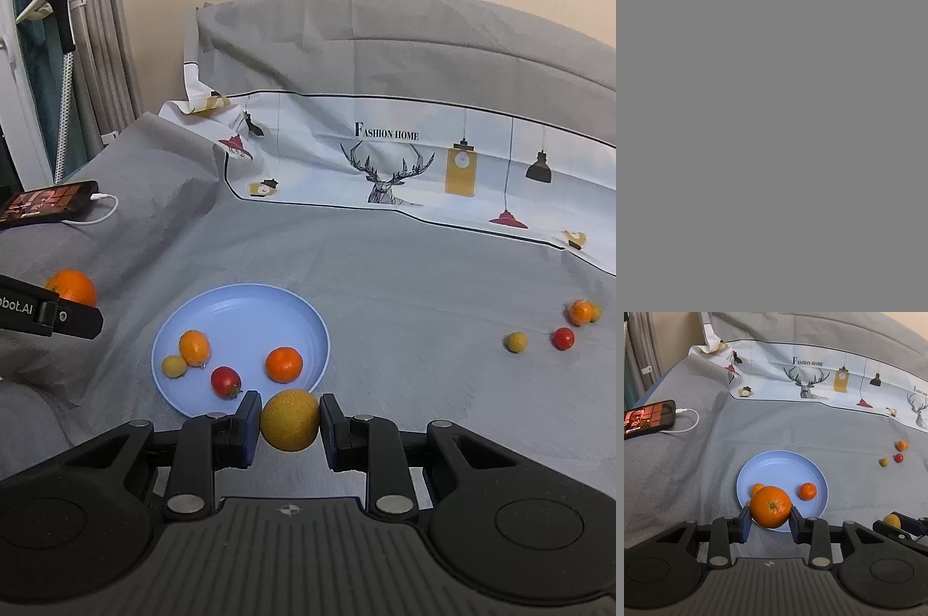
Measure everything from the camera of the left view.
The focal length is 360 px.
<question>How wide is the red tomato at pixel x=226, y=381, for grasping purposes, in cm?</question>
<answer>Around 3.2 centimeters</answer>
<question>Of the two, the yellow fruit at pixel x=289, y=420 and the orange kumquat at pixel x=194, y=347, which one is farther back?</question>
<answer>The orange kumquat</answer>
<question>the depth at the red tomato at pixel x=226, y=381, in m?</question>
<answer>Around 0.343 meters</answer>
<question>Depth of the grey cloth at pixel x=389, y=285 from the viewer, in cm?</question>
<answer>Around 46.4 centimeters</answer>
